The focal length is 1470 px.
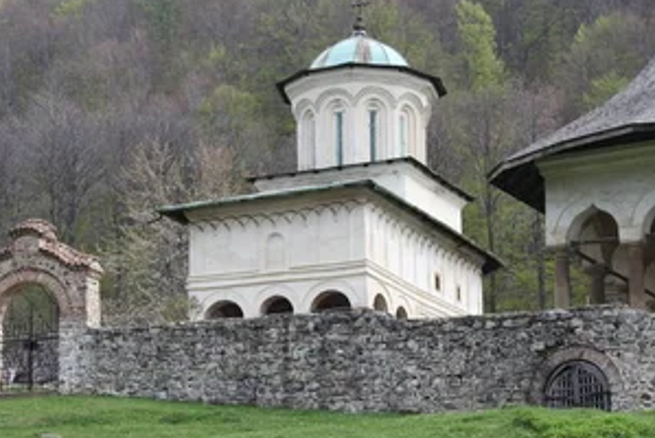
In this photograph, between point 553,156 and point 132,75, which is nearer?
point 553,156

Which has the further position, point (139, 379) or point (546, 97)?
point (546, 97)

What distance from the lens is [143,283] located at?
46.5m

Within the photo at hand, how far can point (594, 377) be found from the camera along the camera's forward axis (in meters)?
23.5

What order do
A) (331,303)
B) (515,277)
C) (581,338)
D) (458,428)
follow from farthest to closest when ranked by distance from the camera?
1. (515,277)
2. (331,303)
3. (581,338)
4. (458,428)

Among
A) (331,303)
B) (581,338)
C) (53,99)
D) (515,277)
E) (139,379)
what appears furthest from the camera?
(53,99)

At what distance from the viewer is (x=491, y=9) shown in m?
71.2

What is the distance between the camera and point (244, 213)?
34.6 metres

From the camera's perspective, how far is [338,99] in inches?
1513

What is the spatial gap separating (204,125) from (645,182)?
3879 centimetres

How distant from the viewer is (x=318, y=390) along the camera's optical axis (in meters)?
25.7

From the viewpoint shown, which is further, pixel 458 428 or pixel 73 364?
pixel 73 364

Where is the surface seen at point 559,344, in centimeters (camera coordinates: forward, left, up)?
(2375, -377, -204)

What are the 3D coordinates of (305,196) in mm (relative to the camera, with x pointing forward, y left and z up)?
(33457, 495, 521)

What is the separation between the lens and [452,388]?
80.3 feet

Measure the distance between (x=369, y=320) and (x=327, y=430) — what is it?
539cm

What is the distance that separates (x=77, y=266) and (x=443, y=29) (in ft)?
134

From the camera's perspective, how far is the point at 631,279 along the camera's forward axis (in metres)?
26.7

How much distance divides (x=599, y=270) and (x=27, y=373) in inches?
497

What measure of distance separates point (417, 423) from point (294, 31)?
160ft

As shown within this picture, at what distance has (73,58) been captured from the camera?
250 feet

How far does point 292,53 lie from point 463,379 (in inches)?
1708

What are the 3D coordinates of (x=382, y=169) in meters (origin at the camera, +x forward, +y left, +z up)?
(37.64, -1.40, 1.26)
